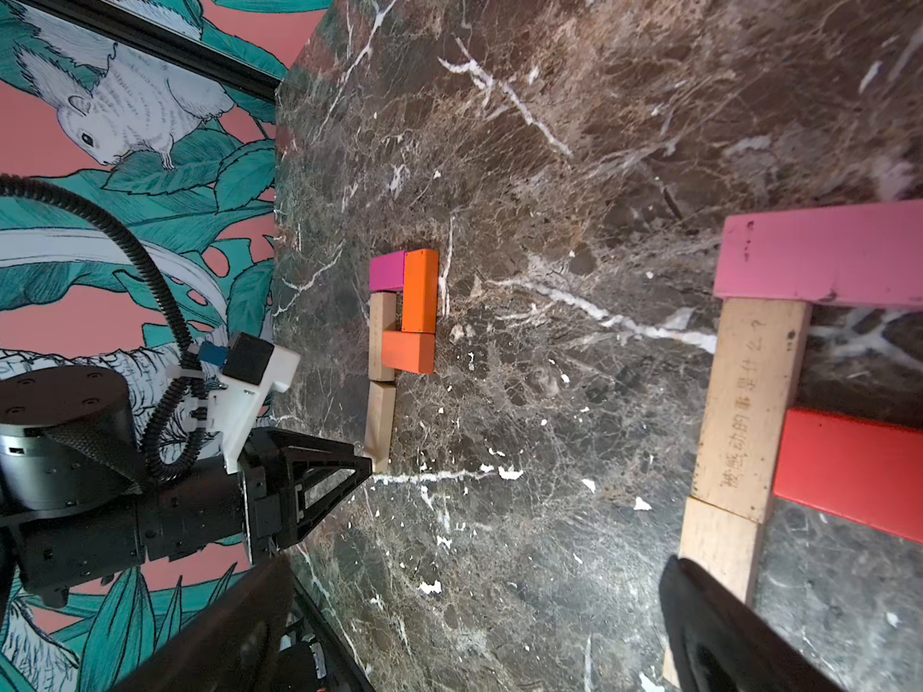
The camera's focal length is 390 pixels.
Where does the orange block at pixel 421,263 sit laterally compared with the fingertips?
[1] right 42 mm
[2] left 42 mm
[2] left 42 mm

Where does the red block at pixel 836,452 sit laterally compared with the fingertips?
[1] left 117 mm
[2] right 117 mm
[2] right 117 mm

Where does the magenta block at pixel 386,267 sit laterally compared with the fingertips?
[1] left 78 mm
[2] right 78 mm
[1] left 78 mm

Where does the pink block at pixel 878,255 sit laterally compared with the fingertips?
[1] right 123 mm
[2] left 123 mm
[1] right 123 mm

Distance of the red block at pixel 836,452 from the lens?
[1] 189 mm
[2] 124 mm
[2] 124 mm

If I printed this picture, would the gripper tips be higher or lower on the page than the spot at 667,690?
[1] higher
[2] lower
[1] higher

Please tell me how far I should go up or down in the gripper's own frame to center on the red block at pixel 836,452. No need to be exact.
up 6 mm

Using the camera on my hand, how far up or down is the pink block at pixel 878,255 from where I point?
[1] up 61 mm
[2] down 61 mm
[1] up 61 mm

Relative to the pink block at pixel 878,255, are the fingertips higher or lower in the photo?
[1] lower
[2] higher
[1] lower

